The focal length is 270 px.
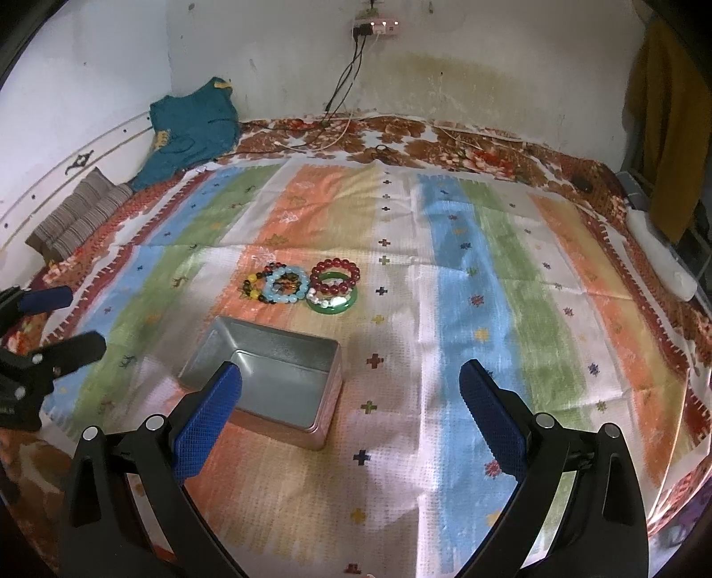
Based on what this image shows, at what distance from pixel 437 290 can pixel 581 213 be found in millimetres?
665

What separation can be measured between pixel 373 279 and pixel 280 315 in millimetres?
142

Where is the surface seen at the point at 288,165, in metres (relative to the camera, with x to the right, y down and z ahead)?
(-0.186, -0.350, 0.691)

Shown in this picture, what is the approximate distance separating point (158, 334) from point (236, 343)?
13.9cm

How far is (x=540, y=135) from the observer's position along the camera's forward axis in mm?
780

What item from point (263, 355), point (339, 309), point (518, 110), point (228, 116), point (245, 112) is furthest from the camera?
point (245, 112)

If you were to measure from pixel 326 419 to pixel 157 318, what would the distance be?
0.300m

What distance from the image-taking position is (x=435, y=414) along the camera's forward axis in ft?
0.847

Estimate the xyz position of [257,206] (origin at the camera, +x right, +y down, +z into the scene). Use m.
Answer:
(-0.212, -0.184, 0.547)

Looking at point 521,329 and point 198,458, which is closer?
point 198,458

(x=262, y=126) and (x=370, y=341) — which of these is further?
(x=262, y=126)

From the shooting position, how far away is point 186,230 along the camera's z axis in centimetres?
49.1

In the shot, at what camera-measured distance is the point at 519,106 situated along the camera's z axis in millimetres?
729

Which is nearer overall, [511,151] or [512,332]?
[512,332]

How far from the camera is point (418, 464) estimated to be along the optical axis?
0.216 m

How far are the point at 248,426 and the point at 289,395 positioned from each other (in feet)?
0.191

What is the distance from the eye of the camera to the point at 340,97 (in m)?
0.869

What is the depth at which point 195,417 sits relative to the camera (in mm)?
70

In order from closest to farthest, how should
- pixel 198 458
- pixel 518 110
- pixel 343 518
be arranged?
1. pixel 198 458
2. pixel 343 518
3. pixel 518 110

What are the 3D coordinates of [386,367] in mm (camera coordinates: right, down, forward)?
(35, 85, 295)

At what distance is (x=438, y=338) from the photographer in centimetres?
33.4

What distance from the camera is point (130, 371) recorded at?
263 millimetres

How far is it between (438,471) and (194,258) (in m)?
0.474
